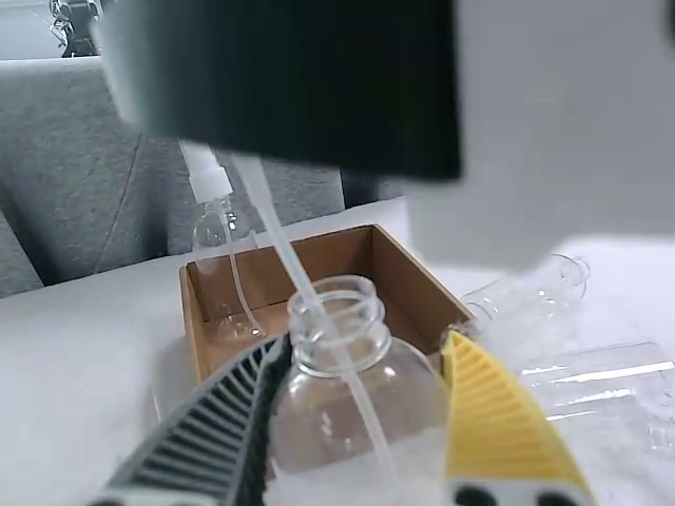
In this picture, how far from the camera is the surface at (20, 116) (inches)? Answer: Looks like 15 in.
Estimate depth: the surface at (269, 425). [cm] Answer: Somewhere near 10 cm.
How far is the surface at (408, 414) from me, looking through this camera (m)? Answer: I'd say 0.10 m.
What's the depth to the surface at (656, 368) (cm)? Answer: Roughly 30 cm.
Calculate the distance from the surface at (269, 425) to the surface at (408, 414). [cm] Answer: 3 cm
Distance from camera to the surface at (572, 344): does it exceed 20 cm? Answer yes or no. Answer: Yes
